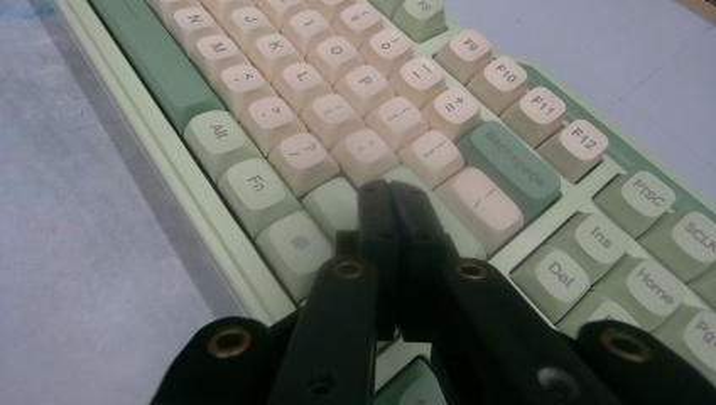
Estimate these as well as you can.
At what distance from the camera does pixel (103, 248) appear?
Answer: 122 millimeters
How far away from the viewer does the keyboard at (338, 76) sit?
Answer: 140 millimeters
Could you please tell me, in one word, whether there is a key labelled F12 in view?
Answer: Yes
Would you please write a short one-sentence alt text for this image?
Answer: A black gripper reaches over a pastel keyboard.
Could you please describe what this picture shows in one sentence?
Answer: A black robotic gripper is held over a green and cream computer keyboard resting on a pale grey surface.
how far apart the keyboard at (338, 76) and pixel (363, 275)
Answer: 93 millimeters
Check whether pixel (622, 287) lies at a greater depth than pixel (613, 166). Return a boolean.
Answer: false
